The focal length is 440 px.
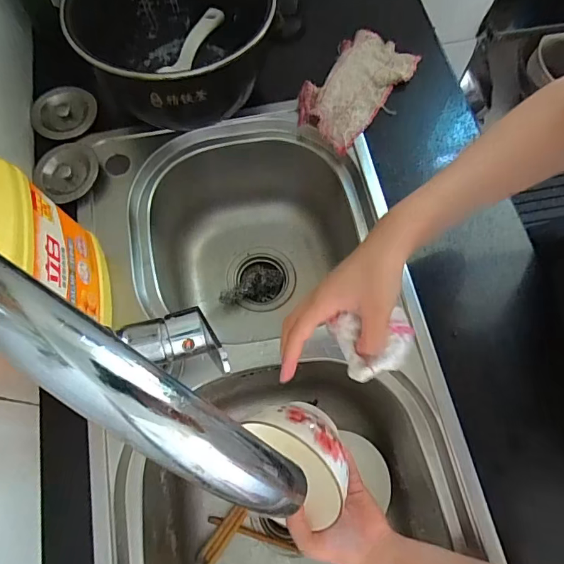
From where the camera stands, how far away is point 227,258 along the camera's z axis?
0.718 metres

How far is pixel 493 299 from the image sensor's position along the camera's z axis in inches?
20.07

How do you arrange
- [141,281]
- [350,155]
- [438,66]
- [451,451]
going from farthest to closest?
[438,66], [350,155], [141,281], [451,451]

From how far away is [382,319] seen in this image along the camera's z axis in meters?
0.354

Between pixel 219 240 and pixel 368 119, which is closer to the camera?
pixel 368 119

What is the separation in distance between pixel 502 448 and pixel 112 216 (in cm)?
50.6

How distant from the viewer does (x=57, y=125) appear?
1.867 ft

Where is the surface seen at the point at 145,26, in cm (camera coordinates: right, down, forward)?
(-18.5, -34.6, 59.5)

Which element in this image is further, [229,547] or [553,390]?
[229,547]

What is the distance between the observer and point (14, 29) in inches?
23.05

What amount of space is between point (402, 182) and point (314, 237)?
0.213 meters

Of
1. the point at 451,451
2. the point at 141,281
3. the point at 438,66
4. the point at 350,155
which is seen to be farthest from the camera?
the point at 438,66

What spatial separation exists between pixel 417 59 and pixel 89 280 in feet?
1.768

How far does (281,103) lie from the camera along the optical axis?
1.945 ft

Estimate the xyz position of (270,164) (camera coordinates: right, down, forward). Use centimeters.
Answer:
(-1.8, -18.6, 69.9)

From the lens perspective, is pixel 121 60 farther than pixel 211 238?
No

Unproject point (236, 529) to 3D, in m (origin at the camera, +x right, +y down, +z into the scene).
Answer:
(-0.061, 0.333, 0.590)

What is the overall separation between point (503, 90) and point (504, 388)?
118.6 centimetres

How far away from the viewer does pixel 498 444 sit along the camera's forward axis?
1.483 feet

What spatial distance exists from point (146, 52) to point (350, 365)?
509 mm

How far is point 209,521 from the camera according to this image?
0.593m

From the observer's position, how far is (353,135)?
57.4cm

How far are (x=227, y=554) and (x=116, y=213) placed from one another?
46.1 centimetres
